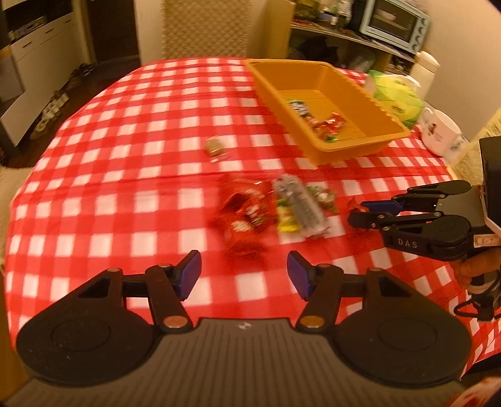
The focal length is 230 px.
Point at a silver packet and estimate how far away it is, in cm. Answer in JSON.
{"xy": [297, 203], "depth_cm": 25.4}
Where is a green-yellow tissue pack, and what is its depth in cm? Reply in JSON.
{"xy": [396, 97], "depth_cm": 39.9}
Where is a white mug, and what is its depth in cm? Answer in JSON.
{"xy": [438, 131], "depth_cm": 36.4}
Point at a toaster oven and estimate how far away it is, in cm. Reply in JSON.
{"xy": [394, 24], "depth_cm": 80.6}
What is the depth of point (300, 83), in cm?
46.3
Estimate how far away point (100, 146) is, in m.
0.325
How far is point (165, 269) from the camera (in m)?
0.098
